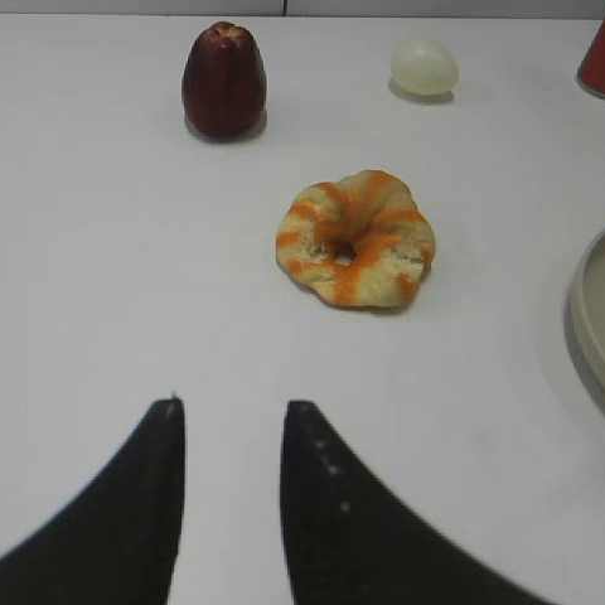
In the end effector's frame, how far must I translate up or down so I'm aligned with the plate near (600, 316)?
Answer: Down by 8.0 cm.
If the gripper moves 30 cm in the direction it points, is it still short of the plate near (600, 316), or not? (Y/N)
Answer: N.
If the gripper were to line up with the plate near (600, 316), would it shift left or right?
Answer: Right.
